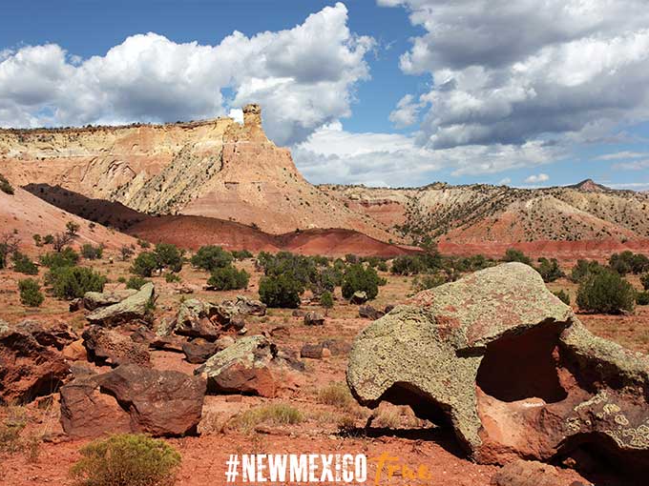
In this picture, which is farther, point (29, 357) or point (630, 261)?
point (630, 261)

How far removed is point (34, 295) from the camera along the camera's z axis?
81.9 ft

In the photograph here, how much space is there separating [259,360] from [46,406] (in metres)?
4.36

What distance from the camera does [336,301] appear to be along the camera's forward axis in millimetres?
32401

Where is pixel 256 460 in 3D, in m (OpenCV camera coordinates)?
(-0.88, 2.83, 7.01)

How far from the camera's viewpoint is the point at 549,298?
679 centimetres

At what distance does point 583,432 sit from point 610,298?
23.7 metres

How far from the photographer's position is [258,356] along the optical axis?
41.3ft

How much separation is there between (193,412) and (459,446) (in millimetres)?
3796

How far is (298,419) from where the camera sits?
9.30 meters

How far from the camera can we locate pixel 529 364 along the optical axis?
24.3 feet

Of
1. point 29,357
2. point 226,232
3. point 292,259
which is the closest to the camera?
point 29,357

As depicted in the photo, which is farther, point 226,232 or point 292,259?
point 226,232

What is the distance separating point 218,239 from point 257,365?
6169cm

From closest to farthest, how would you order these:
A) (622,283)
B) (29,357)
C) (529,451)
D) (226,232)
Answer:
(529,451), (29,357), (622,283), (226,232)

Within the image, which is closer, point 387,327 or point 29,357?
point 387,327

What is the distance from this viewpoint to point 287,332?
827 inches

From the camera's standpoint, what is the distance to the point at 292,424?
30.0 ft

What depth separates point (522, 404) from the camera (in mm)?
7200

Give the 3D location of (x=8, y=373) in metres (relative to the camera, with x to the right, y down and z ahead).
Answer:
(-5.75, 2.37, 9.86)

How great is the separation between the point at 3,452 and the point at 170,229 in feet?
225

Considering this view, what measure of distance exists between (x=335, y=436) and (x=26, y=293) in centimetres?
2189

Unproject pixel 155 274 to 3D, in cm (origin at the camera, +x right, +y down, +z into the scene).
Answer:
(-1306, 247, 4175)
